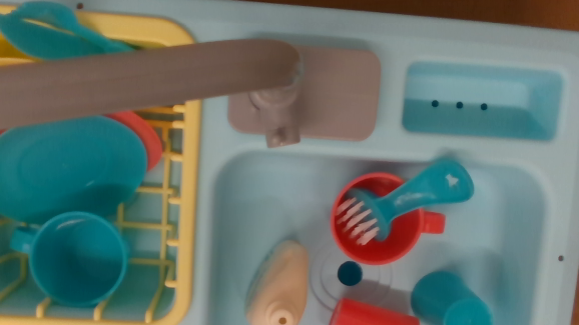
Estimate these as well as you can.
Between the grey spout at (118, 78) and the yellow drying rack at (173, 179), the one that comes first in depth is the grey spout.
From the camera's viewpoint, the farther of the beige bottle at (278, 290) and the teal mug at (78, 258) is the teal mug.
Edge to edge, the teal mug at (78, 258) spans 5.9 cm.
The camera is separated from the teal cup at (451, 306) by 38.2 cm.
In the real scene, the teal brush at (408, 196) and the teal cup at (451, 306) are separated by 7.4 cm, point to point.
The distance separating the red mug at (399, 244) and the drain at (349, 273) is roughly 5.3 cm.
